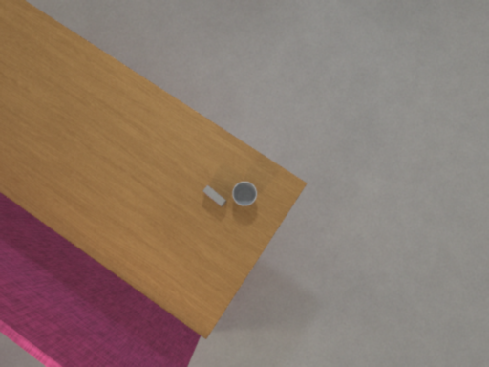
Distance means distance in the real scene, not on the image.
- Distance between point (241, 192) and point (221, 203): 8.2 centimeters
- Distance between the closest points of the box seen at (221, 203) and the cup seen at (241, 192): 2.2 centimeters
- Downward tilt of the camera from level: 81°
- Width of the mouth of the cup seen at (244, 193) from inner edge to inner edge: 6.5 centimeters
